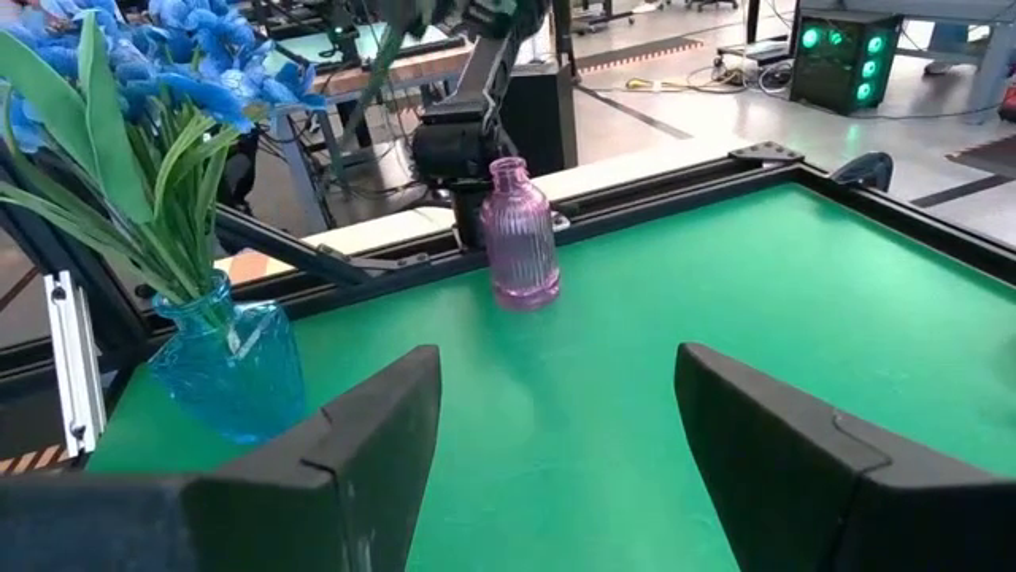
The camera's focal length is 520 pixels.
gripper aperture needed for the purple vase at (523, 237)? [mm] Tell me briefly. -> The purple vase at (523, 237) is approximately 59 mm in width.
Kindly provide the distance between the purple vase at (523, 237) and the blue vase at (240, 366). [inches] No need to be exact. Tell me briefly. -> From the purple vase at (523, 237) to the blue vase at (240, 366) it is 9 in.
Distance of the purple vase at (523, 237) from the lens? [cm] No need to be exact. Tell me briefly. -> The distance from the camera to the purple vase at (523, 237) is 43 cm.
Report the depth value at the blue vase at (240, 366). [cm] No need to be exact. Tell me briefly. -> The camera is separated from the blue vase at (240, 366) by 33 cm.
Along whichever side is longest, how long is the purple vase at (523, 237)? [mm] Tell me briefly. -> Physically, the purple vase at (523, 237) is about 132 mm in length.
